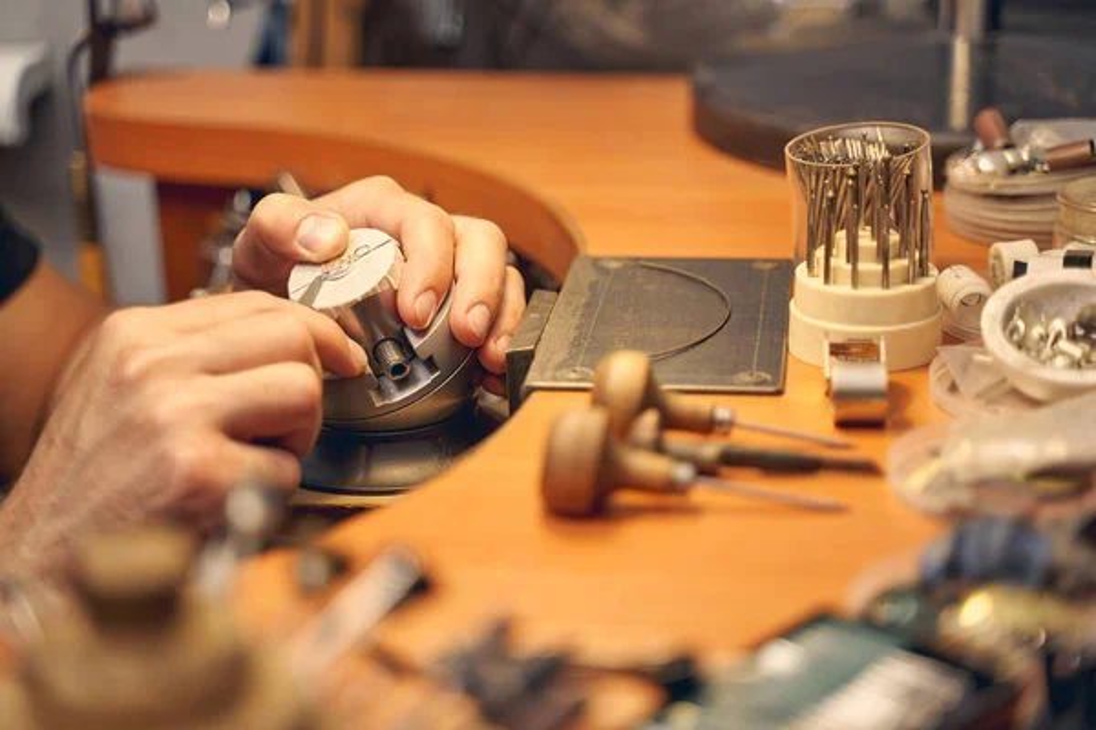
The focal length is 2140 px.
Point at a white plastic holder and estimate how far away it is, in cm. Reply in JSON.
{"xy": [866, 312], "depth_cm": 81.1}
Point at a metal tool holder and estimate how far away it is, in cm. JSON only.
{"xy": [863, 241], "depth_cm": 82.0}
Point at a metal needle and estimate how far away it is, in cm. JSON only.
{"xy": [771, 495], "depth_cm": 72.0}
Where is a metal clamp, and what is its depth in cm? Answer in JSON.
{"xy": [857, 380], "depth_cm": 76.4}
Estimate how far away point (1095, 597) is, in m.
0.636
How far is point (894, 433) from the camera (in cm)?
76.5
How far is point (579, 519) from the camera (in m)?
0.714
